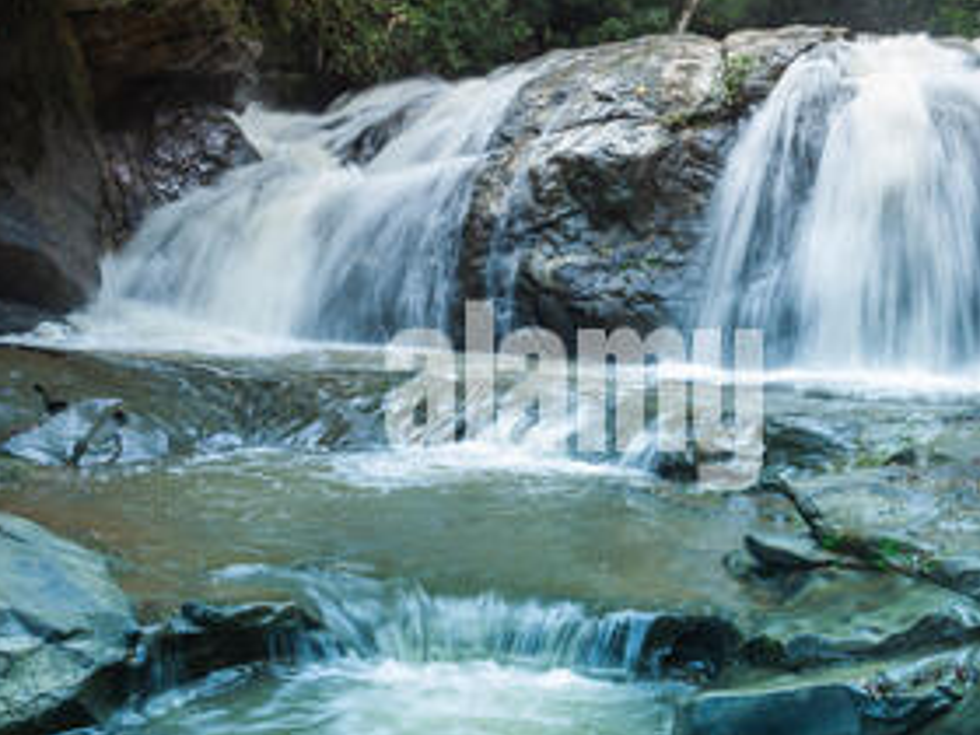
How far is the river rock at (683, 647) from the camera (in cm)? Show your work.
Opposite edges: (641, 641), (739, 652)
True size ≈ 34.6 cm
Size in the image = sqrt((739 - 641)^2 + (652 - 641)^2) = 99 px
Focal length ≈ 930 px
Depth = focal length * true size / size in the image = 930 * 34.6 / 99 = 325.0 cm
